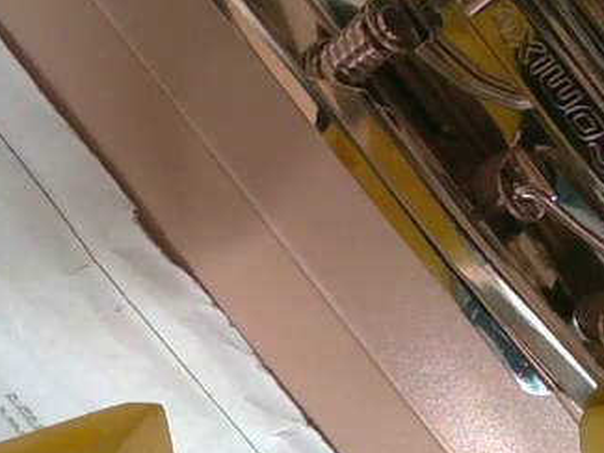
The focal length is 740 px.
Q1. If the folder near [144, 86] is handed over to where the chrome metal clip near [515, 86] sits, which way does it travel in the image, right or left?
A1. Right

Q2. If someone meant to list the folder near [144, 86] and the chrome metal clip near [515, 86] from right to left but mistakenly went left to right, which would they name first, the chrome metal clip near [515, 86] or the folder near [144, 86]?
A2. The folder

